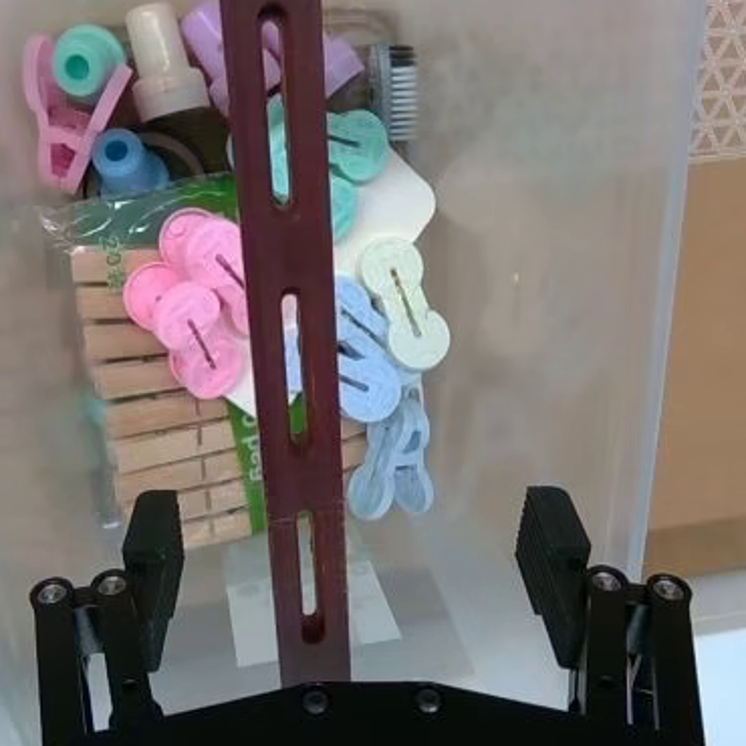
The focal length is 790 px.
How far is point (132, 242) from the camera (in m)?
0.293
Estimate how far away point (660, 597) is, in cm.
14.8
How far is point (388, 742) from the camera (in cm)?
11.6
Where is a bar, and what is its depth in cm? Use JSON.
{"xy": [285, 253], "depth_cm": 16.0}
